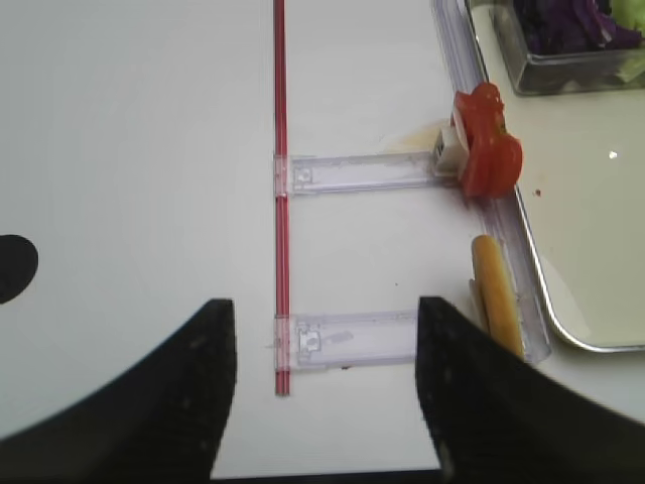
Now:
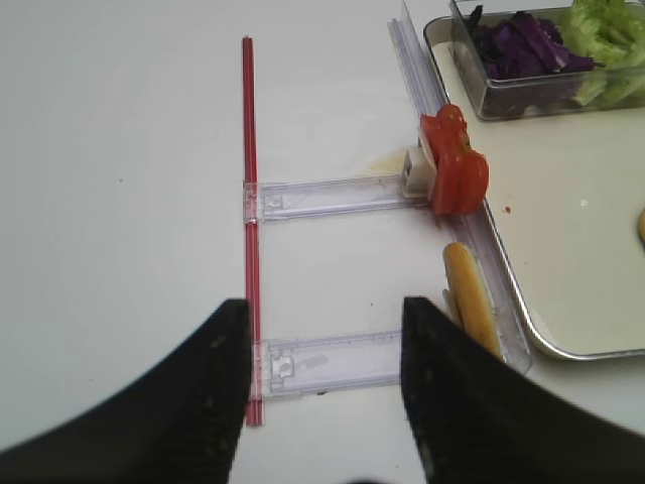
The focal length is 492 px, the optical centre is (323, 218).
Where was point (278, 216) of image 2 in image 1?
[308, 191]
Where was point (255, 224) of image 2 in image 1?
[285, 198]
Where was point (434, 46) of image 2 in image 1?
[474, 9]
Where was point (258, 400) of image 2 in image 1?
[287, 372]
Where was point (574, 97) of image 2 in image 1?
[618, 73]
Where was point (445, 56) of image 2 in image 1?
[485, 21]
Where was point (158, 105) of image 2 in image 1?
[188, 68]
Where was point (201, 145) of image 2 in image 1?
[231, 113]
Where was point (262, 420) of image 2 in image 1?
[289, 391]
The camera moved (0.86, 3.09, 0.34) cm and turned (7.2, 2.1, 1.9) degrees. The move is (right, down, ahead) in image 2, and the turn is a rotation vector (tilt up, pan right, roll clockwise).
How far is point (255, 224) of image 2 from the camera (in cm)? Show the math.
In image 1: (285, 198)
Lens distortion: small
With the camera's turn undone = (285, 198) rotated by (-7.2, -2.1, -1.9) degrees = (267, 262)
Shift in y = 262 - 224 = 38 px
Pixels from centre = 262 - 218 = 44 px
Depth = (focal length * move down - pixels from centre * move ahead) / shift = (492 * 3.09 - 44 * 0.34) / 38 = (1520.28 - 14.96) / 38 = 1505.32 / 38 = 39.6 cm
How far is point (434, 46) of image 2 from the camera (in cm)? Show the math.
In image 1: (474, 9)
Lens distortion: small
With the camera's turn undone = (474, 9) rotated by (-7.2, -2.1, -1.9) degrees = (443, 76)
Shift in y = 76 - 46 = 30 px
Pixels from centre = 76 - 218 = -142 px
Depth = (focal length * move down - pixels from centre * move ahead) / shift = (492 * 3.09 - (-142) * 0.34) / 30 = (1520.28 - (-48.28)) / 30 = 1568.56 / 30 = 52.3 cm
